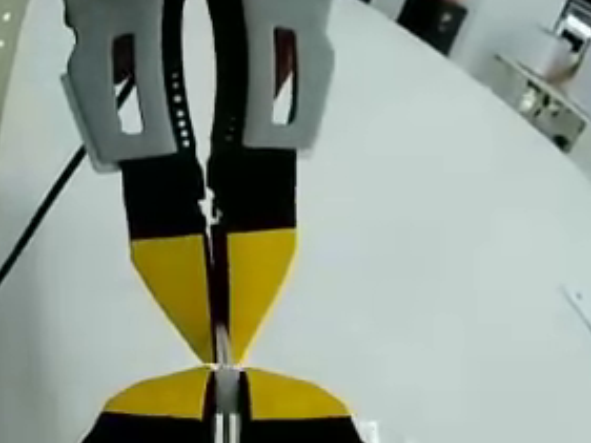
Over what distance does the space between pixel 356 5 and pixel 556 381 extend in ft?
4.768

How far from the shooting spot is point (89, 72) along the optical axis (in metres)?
0.101

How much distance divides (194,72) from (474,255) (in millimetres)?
412

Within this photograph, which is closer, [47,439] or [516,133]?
[47,439]

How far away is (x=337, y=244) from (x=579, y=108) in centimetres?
222.1

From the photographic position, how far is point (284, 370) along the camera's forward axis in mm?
276

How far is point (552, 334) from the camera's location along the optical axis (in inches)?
16.49

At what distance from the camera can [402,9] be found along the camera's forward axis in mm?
2466

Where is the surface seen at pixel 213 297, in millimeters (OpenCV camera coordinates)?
(-25, 24, 134)

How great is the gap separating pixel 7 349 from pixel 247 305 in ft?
0.534

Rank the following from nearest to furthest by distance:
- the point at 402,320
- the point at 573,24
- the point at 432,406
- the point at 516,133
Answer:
the point at 432,406
the point at 402,320
the point at 516,133
the point at 573,24

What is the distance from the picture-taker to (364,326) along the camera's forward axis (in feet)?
1.093

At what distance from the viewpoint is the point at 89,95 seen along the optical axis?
10.4 centimetres

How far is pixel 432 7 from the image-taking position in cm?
229.3

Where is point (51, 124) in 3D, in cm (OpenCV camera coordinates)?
(-21.9, -8.3, 35.0)

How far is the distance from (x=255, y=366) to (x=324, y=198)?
0.693 feet

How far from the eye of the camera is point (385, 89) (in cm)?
79.5

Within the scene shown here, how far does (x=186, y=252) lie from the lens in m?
0.127

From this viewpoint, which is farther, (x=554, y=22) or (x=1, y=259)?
(x=554, y=22)

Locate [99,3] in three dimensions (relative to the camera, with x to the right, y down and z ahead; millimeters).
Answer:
(-48, -54, 93)

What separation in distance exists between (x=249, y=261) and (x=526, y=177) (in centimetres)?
78.3

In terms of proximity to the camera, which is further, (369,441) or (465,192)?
(465,192)

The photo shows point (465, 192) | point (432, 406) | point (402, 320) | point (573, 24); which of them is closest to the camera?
point (432, 406)
